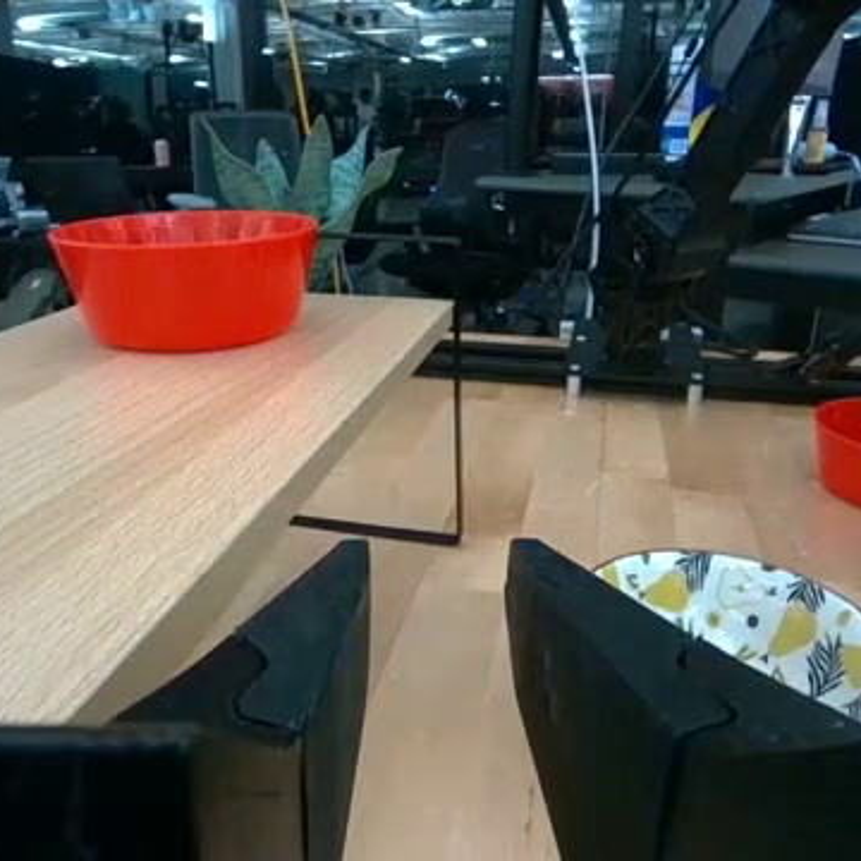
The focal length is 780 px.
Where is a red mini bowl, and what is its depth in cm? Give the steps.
Pixel: (187, 278)
Edges: (68, 281), (302, 281)
Span in pixels = 302 - 68 = 234 px
True span ≈ 10.1 cm
Distance from the camera = focal length * true span / span in pixels = 780 * 10.1 / 234 = 33.7 cm
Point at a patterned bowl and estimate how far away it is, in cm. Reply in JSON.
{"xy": [773, 618], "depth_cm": 34.2}
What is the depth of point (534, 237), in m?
1.37
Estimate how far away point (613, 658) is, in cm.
7.0
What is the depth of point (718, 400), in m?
0.72
